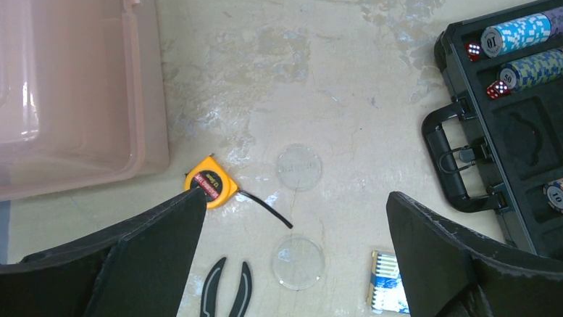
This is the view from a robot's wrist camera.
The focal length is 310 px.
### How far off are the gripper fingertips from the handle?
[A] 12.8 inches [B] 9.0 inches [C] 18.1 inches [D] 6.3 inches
A

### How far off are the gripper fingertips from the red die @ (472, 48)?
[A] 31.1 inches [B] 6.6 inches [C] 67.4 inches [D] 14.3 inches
D

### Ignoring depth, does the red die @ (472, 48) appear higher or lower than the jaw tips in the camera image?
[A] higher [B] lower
A

